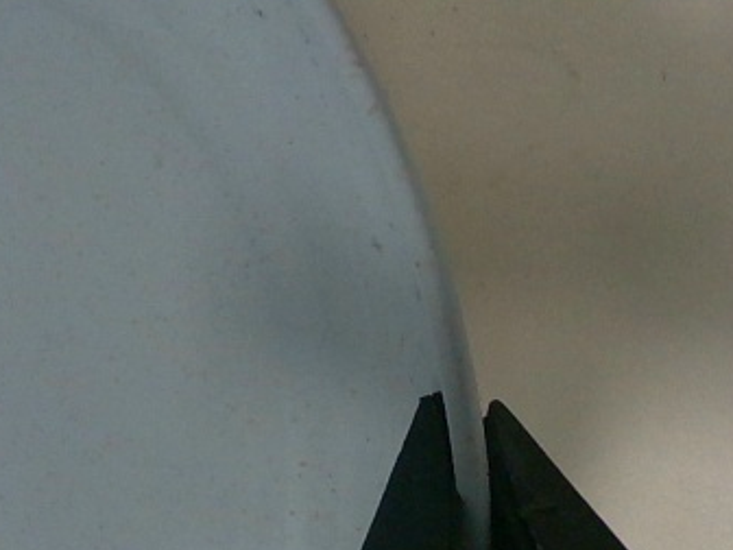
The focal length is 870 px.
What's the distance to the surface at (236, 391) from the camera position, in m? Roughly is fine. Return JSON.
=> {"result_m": 0.12}
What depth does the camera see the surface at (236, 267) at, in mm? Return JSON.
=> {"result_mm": 123}
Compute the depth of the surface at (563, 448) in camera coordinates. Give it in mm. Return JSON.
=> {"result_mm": 145}
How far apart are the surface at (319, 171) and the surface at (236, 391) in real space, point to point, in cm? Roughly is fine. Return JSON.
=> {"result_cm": 3}
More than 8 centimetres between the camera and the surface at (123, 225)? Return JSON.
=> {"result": true}
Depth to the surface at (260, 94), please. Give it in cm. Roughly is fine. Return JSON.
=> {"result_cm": 12}
